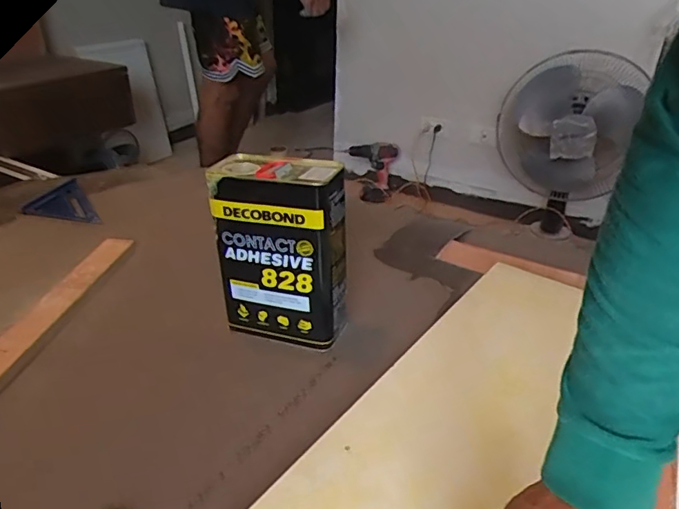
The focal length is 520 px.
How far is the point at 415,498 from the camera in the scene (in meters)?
0.514

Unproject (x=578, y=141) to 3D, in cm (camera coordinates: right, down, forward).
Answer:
(61.5, -29.0, 134.6)

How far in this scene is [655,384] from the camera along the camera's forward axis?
322mm

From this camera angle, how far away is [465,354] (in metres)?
0.693

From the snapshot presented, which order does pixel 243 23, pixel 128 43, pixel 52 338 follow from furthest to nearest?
pixel 128 43, pixel 243 23, pixel 52 338

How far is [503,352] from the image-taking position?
2.291 feet

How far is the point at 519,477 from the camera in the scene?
52.5 cm

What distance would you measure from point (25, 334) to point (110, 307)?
0.391 ft

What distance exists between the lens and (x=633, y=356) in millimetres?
327

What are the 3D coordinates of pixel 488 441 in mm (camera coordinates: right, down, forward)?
(162, 203, 567)

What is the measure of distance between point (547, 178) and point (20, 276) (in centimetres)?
131.1

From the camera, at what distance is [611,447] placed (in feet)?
1.071

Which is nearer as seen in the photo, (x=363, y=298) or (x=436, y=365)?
(x=436, y=365)

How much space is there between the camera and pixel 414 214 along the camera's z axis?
6.006 ft

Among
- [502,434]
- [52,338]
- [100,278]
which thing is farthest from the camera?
[100,278]

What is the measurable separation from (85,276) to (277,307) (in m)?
0.375

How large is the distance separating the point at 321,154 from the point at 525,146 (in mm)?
1198

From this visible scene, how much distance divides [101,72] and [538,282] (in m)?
1.394

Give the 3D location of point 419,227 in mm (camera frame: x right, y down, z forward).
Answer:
(163, -54, 1063)

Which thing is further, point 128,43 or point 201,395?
point 128,43

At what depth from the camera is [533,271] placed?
2.926 feet

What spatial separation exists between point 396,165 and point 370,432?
1.424 m

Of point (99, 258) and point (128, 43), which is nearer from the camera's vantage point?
point (99, 258)
